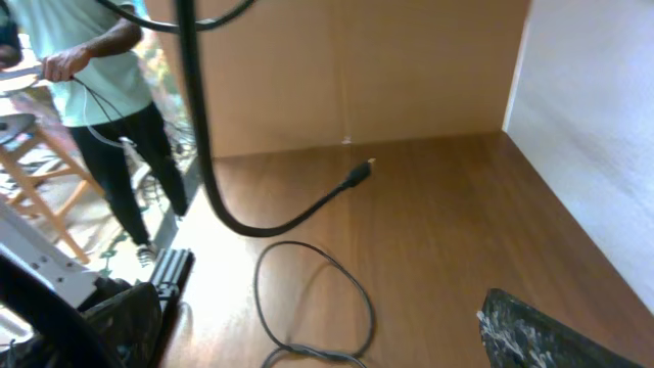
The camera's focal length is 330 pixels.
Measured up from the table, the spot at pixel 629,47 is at 30.2 cm.
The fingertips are 40.9 cm off the table.
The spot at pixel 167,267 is 2.4 cm above the table.
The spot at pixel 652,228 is 10.3 cm above the table.
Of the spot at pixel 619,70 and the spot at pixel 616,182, the spot at pixel 616,182 is lower.
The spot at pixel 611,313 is 0.0 cm above the table.
